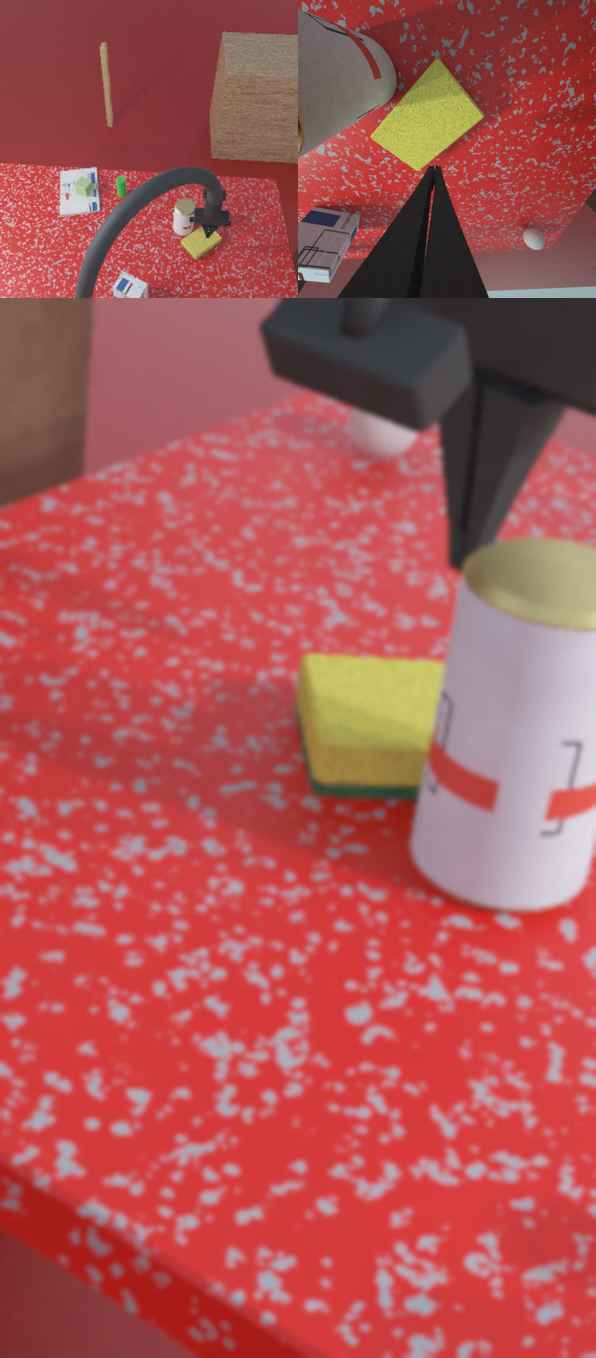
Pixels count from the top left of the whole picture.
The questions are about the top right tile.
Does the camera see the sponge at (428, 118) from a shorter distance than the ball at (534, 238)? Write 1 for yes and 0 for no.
1

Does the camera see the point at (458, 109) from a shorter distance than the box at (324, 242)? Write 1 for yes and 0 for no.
1

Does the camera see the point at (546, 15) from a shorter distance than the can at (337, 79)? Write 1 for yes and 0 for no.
0

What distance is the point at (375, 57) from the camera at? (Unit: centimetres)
About 10.2cm.

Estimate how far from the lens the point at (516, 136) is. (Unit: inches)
About 7.3in.

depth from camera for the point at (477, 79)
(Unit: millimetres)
About 148mm.

